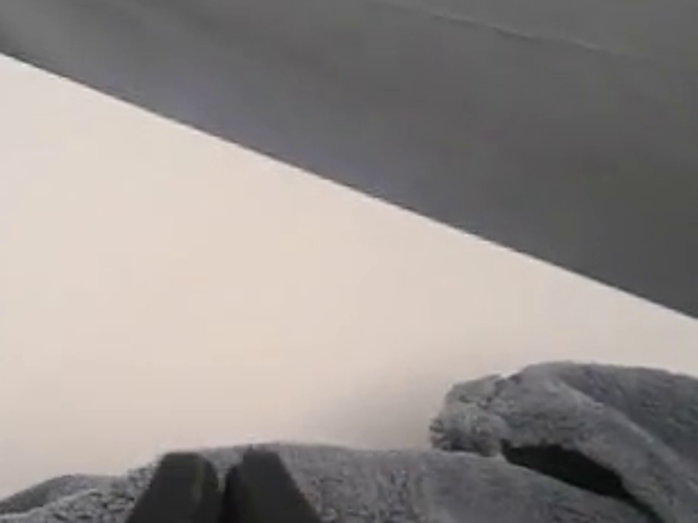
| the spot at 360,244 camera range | 40.8 cm. |
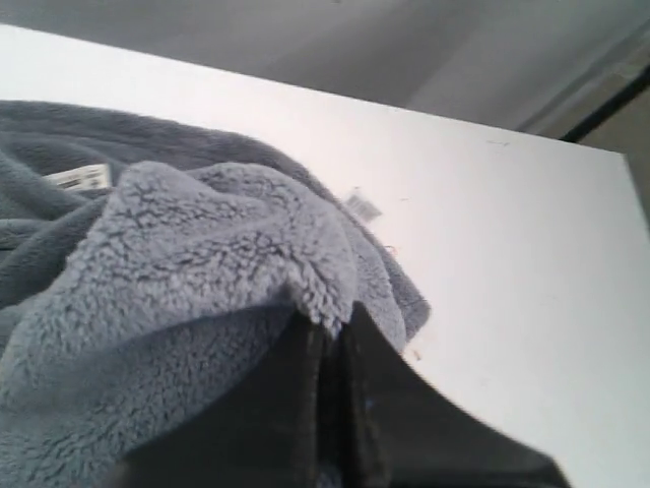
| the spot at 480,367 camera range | 35.5 cm. |
